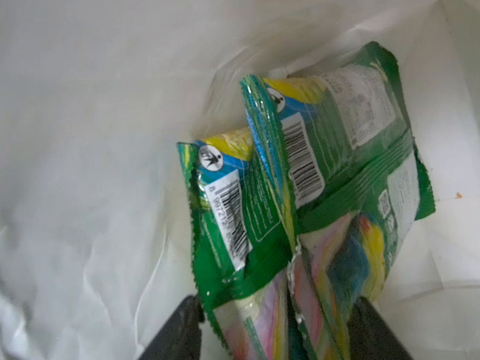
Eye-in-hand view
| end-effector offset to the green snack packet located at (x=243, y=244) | 13 mm to the left, 14 mm up and 12 mm forward. |
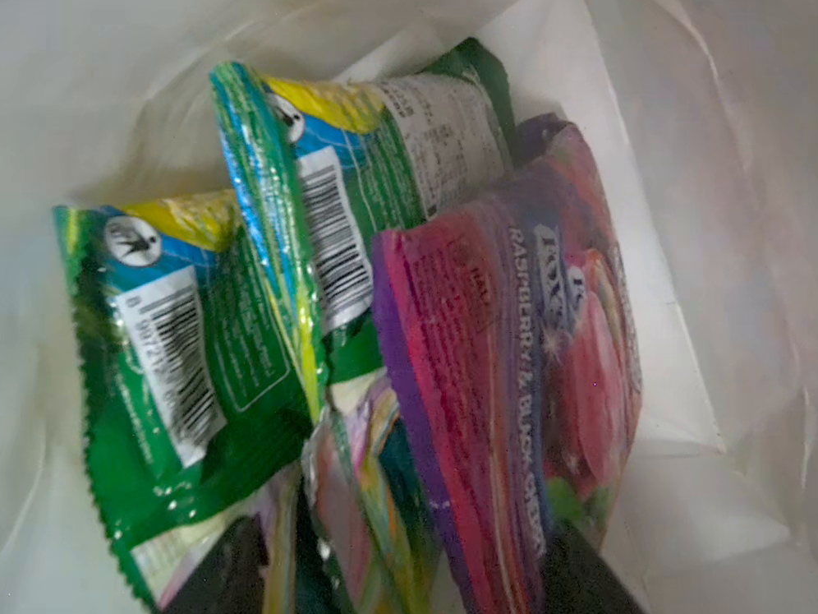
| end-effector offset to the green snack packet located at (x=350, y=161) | 17 mm to the left, 39 mm up and 72 mm forward. |
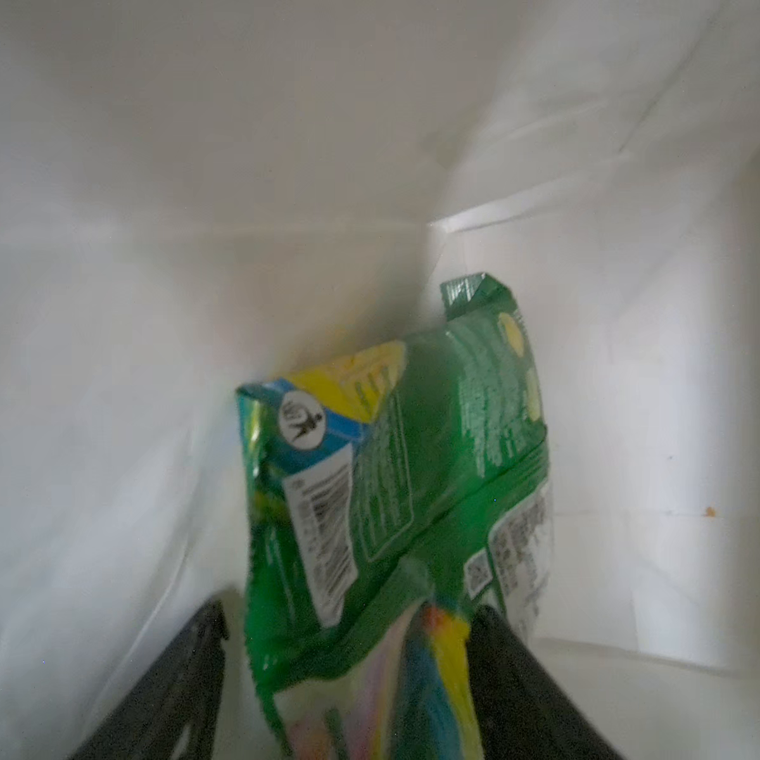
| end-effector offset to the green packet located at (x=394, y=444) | 10 mm to the right, 24 mm up and 30 mm forward. |
